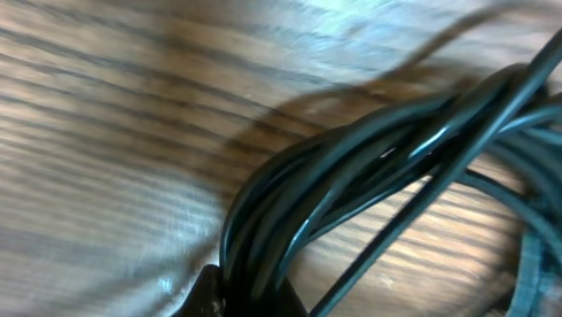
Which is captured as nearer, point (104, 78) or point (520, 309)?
point (104, 78)

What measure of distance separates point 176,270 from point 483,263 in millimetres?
104

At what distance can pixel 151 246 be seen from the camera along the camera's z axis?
0.379 feet

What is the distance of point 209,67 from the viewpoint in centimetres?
10.0

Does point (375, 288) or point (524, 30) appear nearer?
point (524, 30)

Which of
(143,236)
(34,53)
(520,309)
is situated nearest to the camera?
(34,53)

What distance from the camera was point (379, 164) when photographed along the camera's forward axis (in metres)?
0.102

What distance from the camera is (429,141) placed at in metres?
0.099

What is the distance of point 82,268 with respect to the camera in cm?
11.5

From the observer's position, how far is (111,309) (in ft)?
0.398

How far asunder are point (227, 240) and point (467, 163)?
0.066 m

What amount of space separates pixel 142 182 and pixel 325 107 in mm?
58

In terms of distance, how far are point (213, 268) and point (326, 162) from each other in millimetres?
39

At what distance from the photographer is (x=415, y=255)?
0.421 ft

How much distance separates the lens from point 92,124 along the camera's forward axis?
0.332ft

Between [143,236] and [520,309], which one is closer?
[143,236]

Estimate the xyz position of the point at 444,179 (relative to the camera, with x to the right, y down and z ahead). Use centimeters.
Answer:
(4.4, 0.6, 10.4)

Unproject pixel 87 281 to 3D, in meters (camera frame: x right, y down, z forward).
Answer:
(-0.063, 0.040, 0.117)

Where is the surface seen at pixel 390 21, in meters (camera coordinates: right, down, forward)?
(0.029, -0.037, 0.103)

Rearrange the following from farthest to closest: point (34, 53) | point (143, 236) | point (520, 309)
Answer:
point (520, 309), point (143, 236), point (34, 53)

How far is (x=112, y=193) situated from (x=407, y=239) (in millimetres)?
95

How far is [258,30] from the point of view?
0.325 feet

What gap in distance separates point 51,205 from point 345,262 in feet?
0.311
